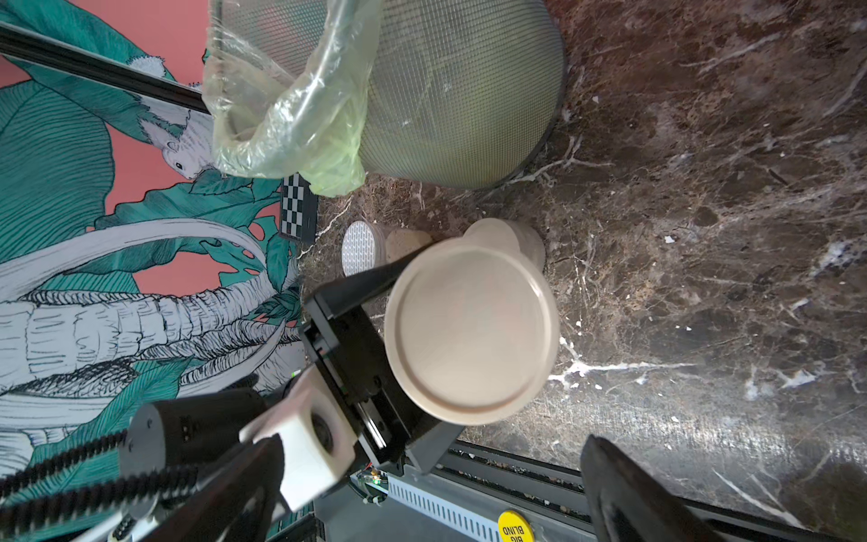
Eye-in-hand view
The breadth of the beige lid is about 3.0 in.
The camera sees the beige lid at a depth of 5.5 in.
